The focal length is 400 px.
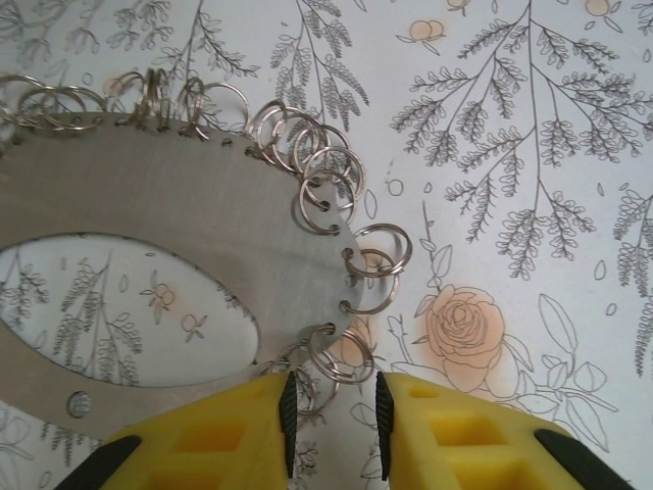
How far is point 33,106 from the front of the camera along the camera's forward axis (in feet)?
0.566

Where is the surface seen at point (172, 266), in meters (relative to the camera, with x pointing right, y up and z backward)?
(-0.059, -0.008, -0.149)

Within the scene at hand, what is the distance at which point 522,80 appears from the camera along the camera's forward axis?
15.2cm

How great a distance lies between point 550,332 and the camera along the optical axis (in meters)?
0.131

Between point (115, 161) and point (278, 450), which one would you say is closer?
point (278, 450)

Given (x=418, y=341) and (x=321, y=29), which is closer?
(x=418, y=341)

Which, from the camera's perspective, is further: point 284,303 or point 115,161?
point 115,161

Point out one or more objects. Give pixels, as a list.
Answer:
- loose ring (342, 357)

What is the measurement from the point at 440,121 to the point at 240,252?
3.57 inches

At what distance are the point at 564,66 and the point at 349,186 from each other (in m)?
0.096

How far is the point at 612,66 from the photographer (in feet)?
0.491

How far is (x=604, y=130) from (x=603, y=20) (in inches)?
1.86

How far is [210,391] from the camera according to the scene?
0.448ft

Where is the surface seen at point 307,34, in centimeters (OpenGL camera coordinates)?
(-0.9, 8.9, -16.7)

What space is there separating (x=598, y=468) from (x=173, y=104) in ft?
0.577

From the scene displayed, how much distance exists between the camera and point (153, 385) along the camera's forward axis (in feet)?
0.458

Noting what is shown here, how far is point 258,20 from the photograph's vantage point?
171 millimetres

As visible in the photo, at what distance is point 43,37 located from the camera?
0.593 ft
